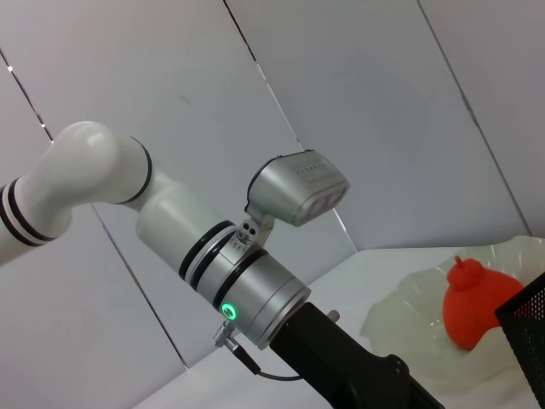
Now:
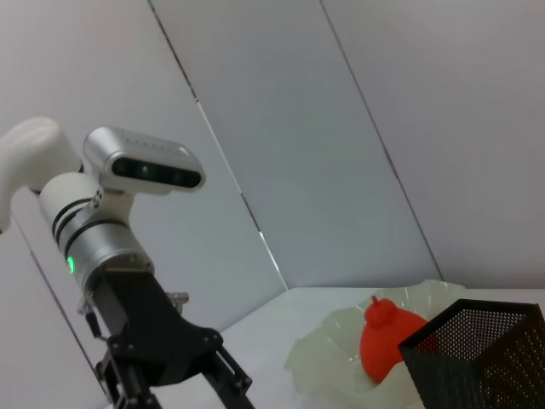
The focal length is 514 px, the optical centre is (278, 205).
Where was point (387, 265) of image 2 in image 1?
[466, 222]
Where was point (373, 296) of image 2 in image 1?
[456, 257]
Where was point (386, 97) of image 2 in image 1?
[461, 35]
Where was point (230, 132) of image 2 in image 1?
[289, 91]
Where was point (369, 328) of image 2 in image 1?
[453, 291]
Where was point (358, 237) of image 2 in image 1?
[433, 193]
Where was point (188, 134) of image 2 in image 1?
[246, 96]
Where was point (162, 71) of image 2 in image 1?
[216, 32]
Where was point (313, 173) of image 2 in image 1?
[381, 128]
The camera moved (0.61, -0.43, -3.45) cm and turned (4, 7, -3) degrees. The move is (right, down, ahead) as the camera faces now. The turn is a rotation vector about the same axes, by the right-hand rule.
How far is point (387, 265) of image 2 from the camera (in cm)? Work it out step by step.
Match in image 1: (466, 222)
Lens distortion: small
Corrected for the turn = (466, 222) rotated by (-4, -7, 3) degrees = (396, 265)
Disparity in x = 396 - 387 = 9 px, too small to triangulate
Depth by eye ≈ 84.3 cm
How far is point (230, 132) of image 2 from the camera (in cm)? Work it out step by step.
Match in image 1: (289, 91)
Lens distortion: small
Corrected for the turn = (289, 91) rotated by (-4, -7, 3) degrees = (231, 127)
Disparity in y = 127 - 132 = -5 px, too small to triangulate
Depth by eye ≈ 100.7 cm
